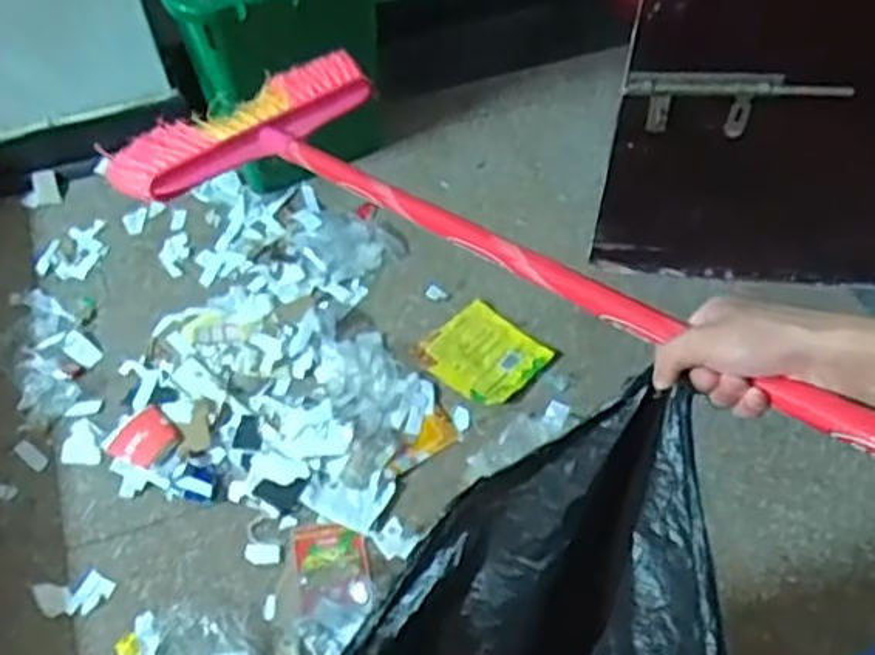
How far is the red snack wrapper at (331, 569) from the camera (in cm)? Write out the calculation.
Opposite edges: (311, 526), (311, 612)
Physical size ≈ 14.1 cm
Apparent size = 612 - 526 = 86 px
Focal length ≈ 890 px
Distance from the camera = focal length · physical size / apparent size = 890 · 14.1 / 86 = 145.9 cm
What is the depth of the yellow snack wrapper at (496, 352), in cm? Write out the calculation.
Opposite edges: (437, 328), (524, 388)
Physical size ≈ 19.9 cm
Apparent size = √((524 - 437)² + (388 - 328)²) = 106 px
Distance from the camera = focal length · physical size / apparent size = 890 · 19.9 / 106 = 167.1 cm
